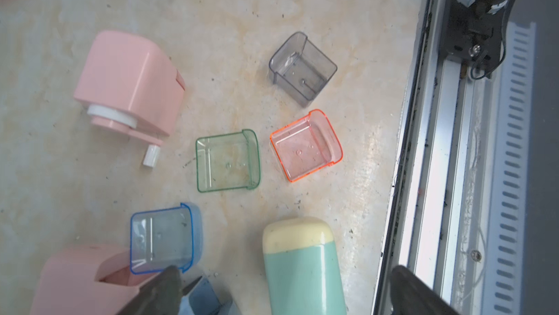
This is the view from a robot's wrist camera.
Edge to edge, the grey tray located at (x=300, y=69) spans 65 mm.
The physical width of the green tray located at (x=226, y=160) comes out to 66 mm.
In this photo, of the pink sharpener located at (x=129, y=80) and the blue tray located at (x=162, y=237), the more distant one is the blue tray.
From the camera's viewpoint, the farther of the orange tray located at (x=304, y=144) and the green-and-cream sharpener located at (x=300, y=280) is the orange tray.
